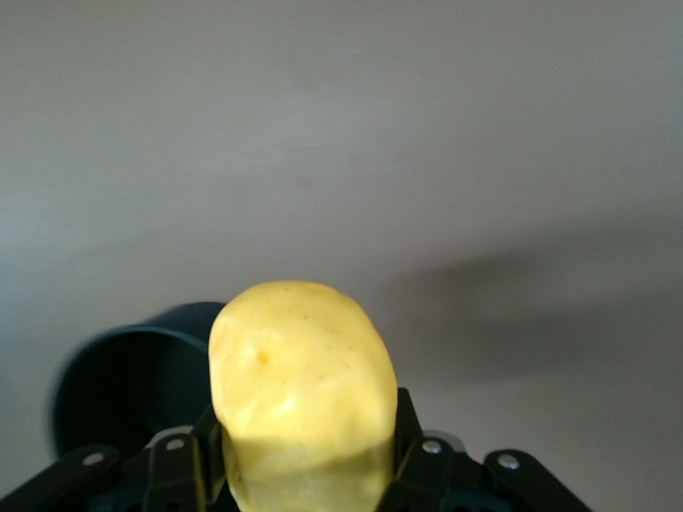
distance from the yellow potato seen at (301,394) to the surface at (660,228) is roughly 28.4 cm
Seen from the camera, the yellow potato seen at (301,394) lies at a depth of 11.4 cm.
Behind the surface at (560,187), at a greater camera distance, sits the dark pot seen at (123,389), by 5.9 cm.
The 3D distance between the dark pot seen at (123,389) and the surface at (527,56) comes to 40.2 cm.
The surface at (560,187) and the surface at (204,205) sit about 27.0 cm from each other.
Comparing the surface at (660,228) and the surface at (482,447), the more distant object is the surface at (482,447).
The surface at (508,187) appears at a camera distance of 29.1 cm.
The surface at (172,138) sits 33.3 cm from the camera.
